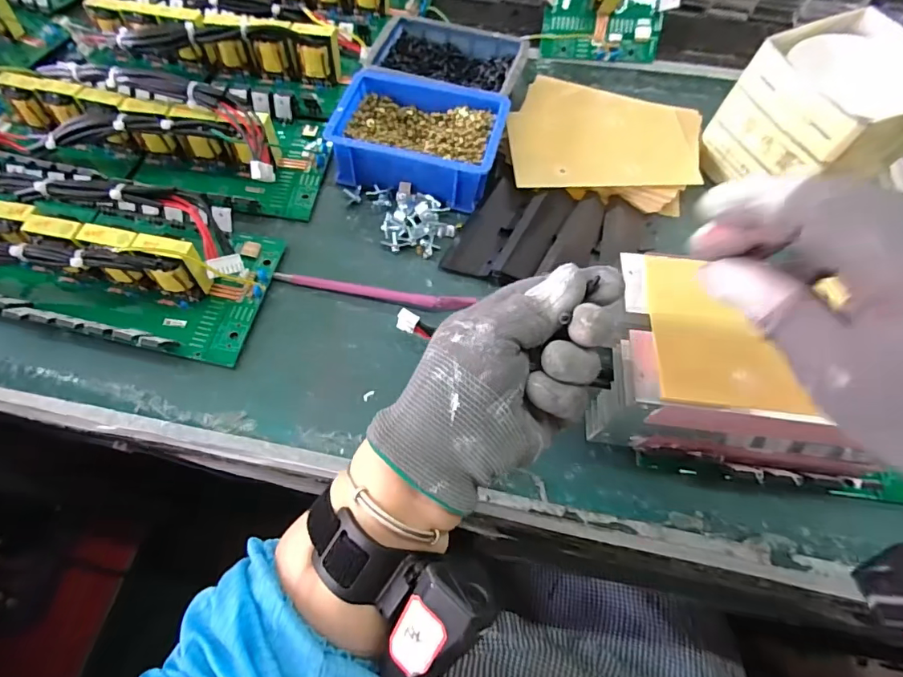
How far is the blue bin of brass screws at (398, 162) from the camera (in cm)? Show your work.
Edges: (328, 121), (495, 157)
Physical span ≈ 15.8 cm
Span in the image = sqrt((495 - 328)^2 + (157 - 121)^2) = 171 px
Focal length ≈ 480 px
Distance = focal length * physical span / span in the image = 480 * 15.8 / 171 = 44.4 cm
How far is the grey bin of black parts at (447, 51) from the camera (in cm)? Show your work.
Edges: (376, 37), (522, 68)
Physical span ≈ 15.0 cm
Span in the image = sqrt((522 - 376)^2 + (68 - 37)^2) = 149 px
Distance = focal length * physical span / span in the image = 480 * 15.0 / 149 = 48.3 cm
